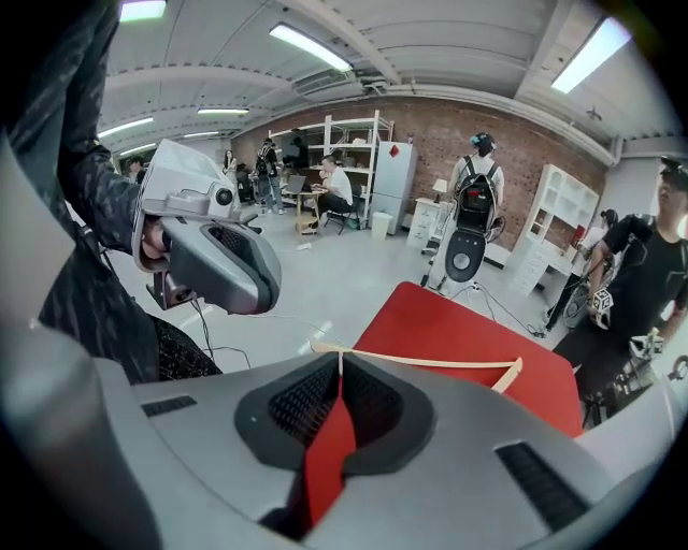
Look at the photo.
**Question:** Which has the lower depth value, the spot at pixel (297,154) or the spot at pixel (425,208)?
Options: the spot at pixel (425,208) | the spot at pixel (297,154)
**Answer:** the spot at pixel (425,208)

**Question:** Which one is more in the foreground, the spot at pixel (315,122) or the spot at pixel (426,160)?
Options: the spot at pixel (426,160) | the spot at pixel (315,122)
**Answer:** the spot at pixel (426,160)

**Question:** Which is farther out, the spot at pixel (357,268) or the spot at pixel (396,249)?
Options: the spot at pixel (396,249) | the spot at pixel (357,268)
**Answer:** the spot at pixel (396,249)

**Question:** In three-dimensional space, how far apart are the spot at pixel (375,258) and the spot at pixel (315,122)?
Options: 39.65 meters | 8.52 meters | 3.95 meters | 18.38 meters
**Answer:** 3.95 meters

